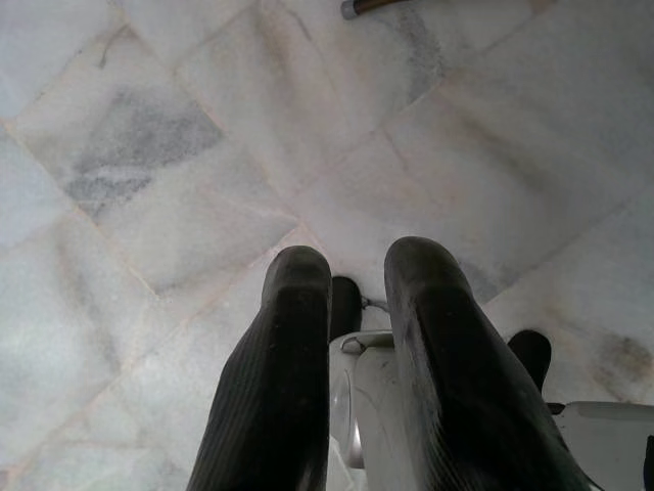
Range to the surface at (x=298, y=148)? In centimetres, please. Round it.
65 cm or so.
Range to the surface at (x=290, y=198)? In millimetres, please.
652 mm, roughly.
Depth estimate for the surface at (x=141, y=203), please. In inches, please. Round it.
Roughly 26 in from the viewpoint.
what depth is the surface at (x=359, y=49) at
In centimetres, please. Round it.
Roughly 65 cm.
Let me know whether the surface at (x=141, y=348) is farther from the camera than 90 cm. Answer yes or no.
No.
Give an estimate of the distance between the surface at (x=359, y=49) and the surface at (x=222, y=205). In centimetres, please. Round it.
Best guess: 33 cm.
